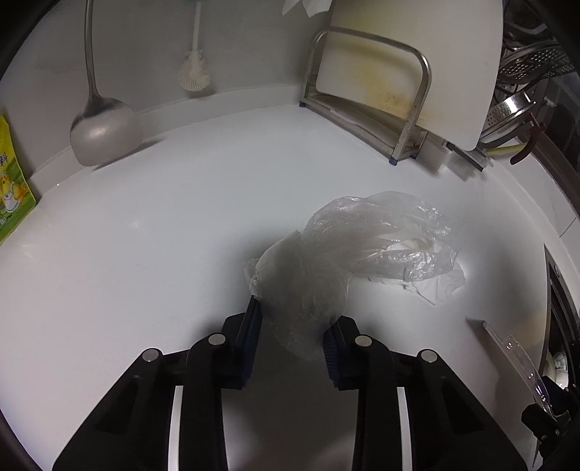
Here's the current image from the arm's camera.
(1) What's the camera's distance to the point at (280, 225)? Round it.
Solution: 18 centimetres
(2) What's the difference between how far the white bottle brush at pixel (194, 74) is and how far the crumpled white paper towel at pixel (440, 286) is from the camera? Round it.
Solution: 6 centimetres
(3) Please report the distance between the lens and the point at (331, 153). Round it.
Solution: 26 centimetres
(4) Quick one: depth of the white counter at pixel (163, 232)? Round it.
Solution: 16 centimetres
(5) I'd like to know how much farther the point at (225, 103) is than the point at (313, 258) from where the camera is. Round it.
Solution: 17 centimetres
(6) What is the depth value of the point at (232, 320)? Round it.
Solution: 9 centimetres
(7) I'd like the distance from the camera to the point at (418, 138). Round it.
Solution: 28 centimetres
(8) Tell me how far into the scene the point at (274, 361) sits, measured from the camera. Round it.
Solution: 12 centimetres
